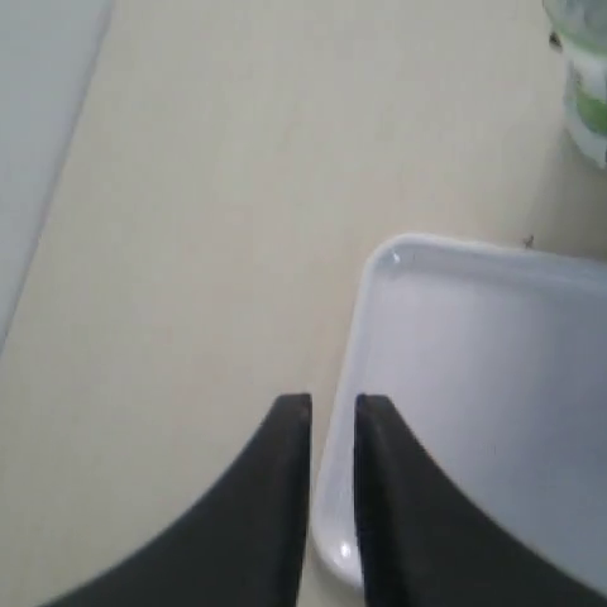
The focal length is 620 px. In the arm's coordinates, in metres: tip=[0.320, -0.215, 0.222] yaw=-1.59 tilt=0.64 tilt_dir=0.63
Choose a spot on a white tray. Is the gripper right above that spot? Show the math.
White tray: pixel (568, 386)
Going straight down, the gripper lands at: (519, 388)
Error right in the image ≈ 0.026 m
Error up in the image ≈ 0.001 m
Image right, in the arm's axes = (cos(yaw), sin(yaw)) = (cos(-1.59), sin(-1.59)) = (-0.019, -1.000)
Image up, in the arm's axes = (-sin(yaw), cos(yaw)) = (1.000, -0.019)
Move = error right · image right + error up · image up = 0.026 · (-0.019, -1.000) + 0.001 · (1.000, -0.019) = (0.001, -0.026) m
New position = tip + move = (0.320, -0.215) + (0.001, -0.026) = (0.321, -0.241) m
Distance to move = √(0.001² + (-0.026)²) = 0.026 m
Lined up (within 0.02 m)? 0.026 ≥ 0.02, so no
